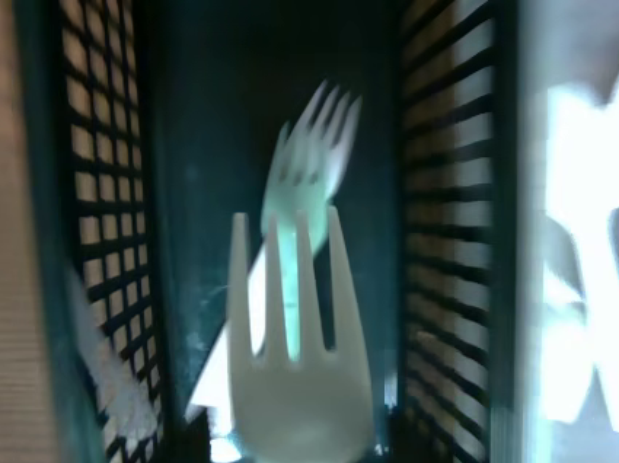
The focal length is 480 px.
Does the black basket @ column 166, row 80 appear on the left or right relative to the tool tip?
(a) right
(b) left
b
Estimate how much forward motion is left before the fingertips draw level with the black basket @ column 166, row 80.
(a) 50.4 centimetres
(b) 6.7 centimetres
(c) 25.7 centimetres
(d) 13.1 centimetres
d
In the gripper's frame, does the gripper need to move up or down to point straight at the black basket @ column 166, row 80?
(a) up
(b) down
a
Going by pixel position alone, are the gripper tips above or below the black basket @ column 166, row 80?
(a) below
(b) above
a
